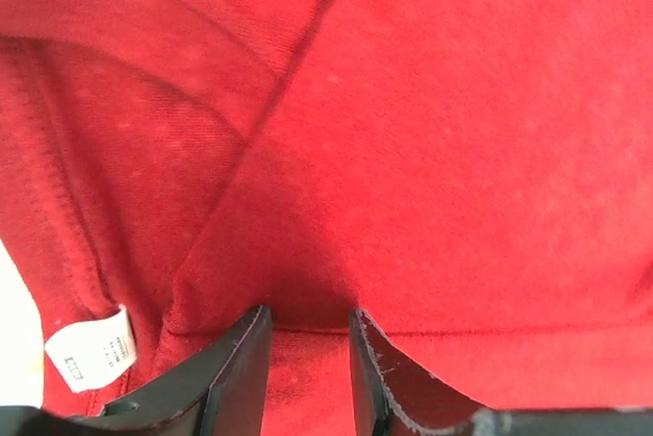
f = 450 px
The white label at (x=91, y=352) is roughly 0.022 meters across.
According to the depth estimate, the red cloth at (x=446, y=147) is 0.129 meters from the camera.
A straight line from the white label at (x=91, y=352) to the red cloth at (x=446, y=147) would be 0.120 meters long.
